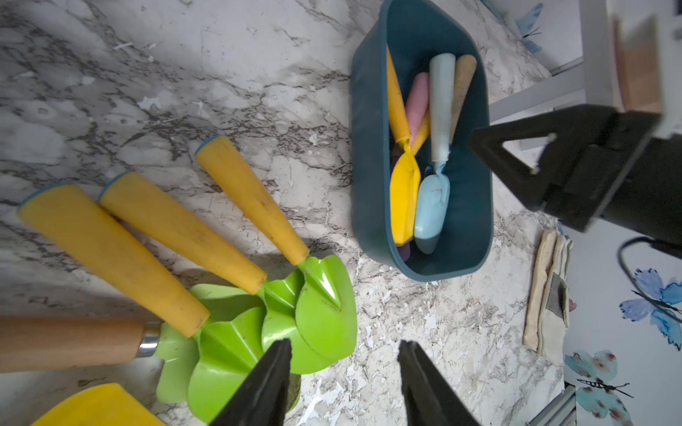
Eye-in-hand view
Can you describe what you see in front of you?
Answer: Several small shovels with green blades and yellow handles lie on a marble-patterned surface, next to a wooden handle and a yellow piece at the lower left. A dark teal bin near the top holds more small tools in yellow, blue and other colours. At the right are another dark gripper, a folded cloth and a pale surface with butterfly decorations.
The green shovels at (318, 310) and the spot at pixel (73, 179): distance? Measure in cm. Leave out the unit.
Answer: 17.1
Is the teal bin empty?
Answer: No, it has tools in it.
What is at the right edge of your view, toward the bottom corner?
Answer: Butterfly decorations in blue and green on a pale surface.
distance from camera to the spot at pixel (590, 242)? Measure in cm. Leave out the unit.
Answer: 58.3
